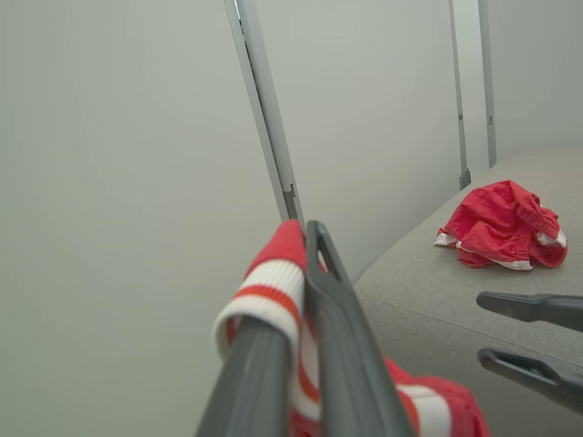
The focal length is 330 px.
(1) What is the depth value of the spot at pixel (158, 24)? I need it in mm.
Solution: 557 mm
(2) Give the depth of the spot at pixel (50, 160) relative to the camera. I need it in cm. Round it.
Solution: 47 cm
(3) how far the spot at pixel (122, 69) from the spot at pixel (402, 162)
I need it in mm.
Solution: 923 mm
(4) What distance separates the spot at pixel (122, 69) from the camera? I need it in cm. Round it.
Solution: 53 cm
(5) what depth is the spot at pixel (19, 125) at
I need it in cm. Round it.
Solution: 45 cm
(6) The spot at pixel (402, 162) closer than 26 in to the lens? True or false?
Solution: False
